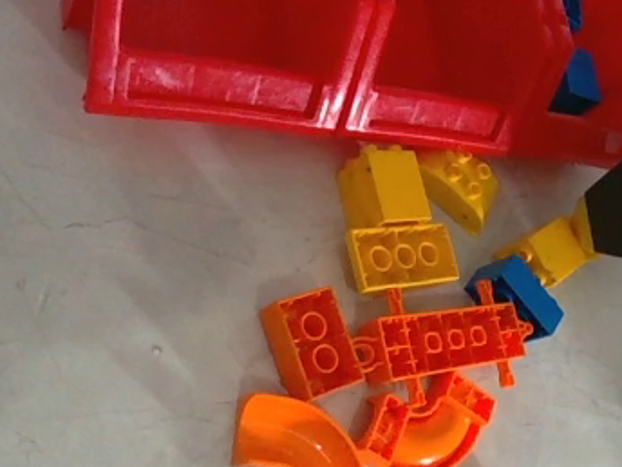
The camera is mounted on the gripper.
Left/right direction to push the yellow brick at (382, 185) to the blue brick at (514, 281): right.
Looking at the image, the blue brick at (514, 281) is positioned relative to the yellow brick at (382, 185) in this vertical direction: down.
